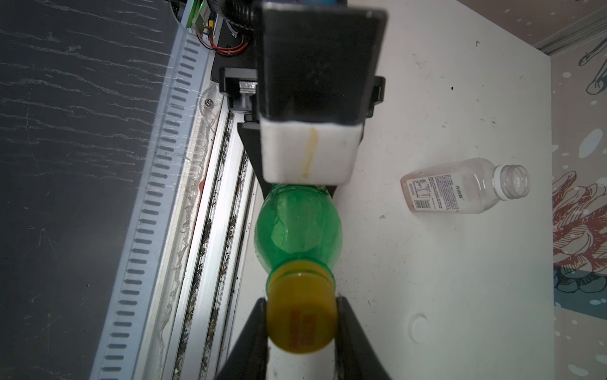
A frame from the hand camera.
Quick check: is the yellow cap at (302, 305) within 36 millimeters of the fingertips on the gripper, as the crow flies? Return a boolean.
true

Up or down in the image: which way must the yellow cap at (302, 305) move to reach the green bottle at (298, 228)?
up

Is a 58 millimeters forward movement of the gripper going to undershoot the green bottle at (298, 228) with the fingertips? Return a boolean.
false

